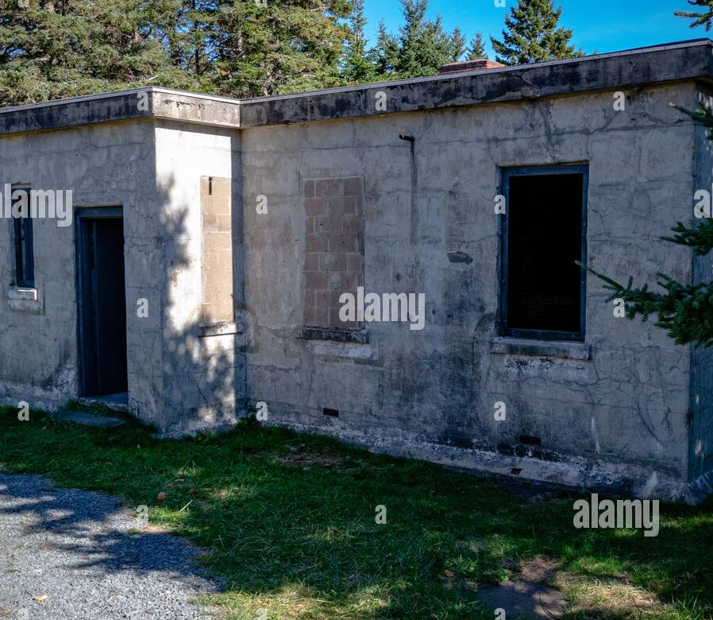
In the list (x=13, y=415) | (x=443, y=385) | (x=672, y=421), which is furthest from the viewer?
(x=13, y=415)

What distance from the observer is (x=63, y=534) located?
671 centimetres

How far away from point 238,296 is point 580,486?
488cm

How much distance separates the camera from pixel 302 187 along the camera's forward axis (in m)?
10.0

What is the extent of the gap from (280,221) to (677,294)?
245 inches

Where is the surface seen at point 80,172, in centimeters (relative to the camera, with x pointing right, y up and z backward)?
(-344, 170, -1065)

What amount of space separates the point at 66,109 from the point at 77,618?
721 cm

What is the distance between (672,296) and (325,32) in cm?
2408

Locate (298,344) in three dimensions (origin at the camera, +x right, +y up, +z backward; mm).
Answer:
(-698, -418, -10080)

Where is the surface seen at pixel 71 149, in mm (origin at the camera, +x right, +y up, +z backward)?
(-3564, 2009, -10718)

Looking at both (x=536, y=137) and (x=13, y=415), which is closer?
(x=536, y=137)

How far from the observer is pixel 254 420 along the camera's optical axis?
1050 cm

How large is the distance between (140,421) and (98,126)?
3.59m

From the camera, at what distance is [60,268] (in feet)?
36.1

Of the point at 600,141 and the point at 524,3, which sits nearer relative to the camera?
the point at 600,141

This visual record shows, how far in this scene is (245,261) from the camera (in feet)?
34.8

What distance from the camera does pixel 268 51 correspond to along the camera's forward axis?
25.7 metres

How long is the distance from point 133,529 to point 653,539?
416 cm

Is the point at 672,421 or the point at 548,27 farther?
the point at 548,27

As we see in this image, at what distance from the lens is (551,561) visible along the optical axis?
6030mm

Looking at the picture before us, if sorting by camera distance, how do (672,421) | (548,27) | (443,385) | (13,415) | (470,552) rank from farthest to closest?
(548,27) → (13,415) → (443,385) → (672,421) → (470,552)

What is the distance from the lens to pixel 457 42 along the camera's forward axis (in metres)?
35.4

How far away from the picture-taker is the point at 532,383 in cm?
818
